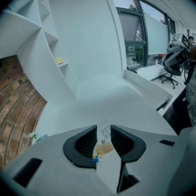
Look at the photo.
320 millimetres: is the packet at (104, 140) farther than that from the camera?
No
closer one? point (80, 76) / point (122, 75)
Point (122, 75), it seems.
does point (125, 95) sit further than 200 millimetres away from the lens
Yes
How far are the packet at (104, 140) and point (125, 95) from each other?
Best guess: 251 millimetres.
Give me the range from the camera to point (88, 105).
334 millimetres from the camera.
